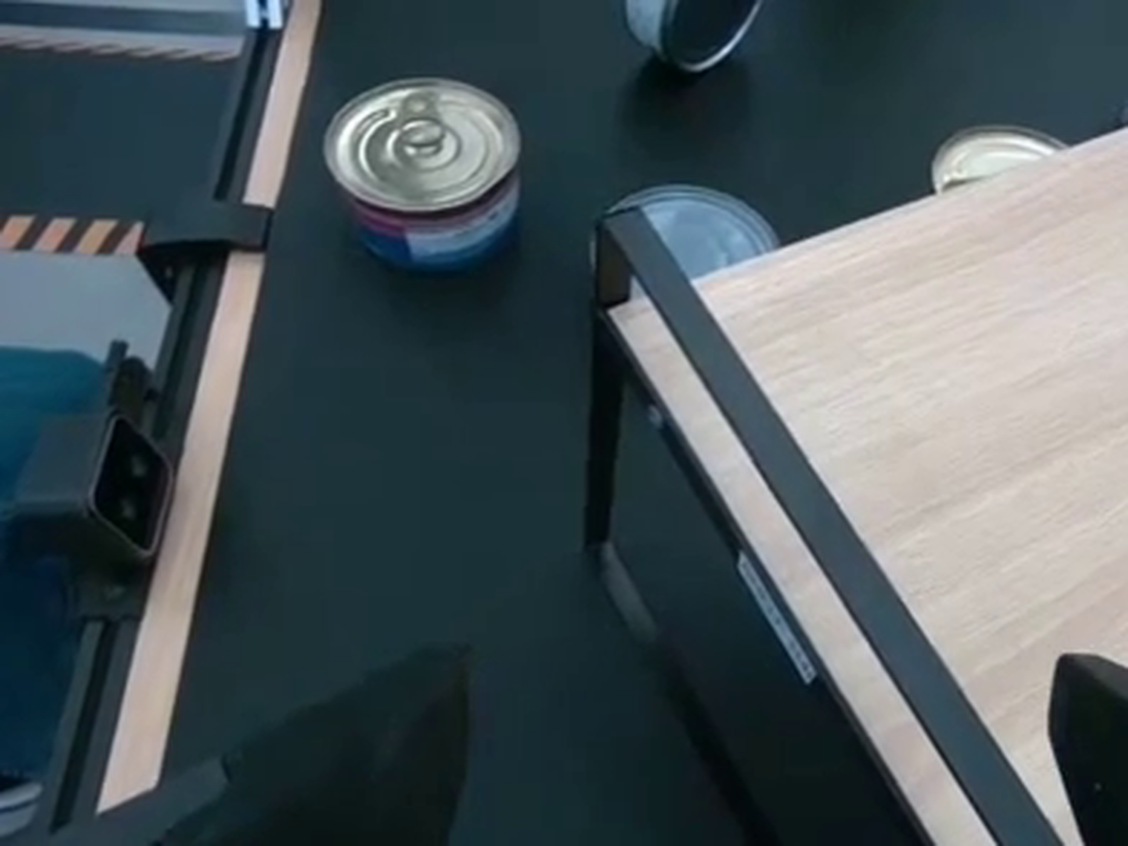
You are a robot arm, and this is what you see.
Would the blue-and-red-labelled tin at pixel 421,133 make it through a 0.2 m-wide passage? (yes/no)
Yes.

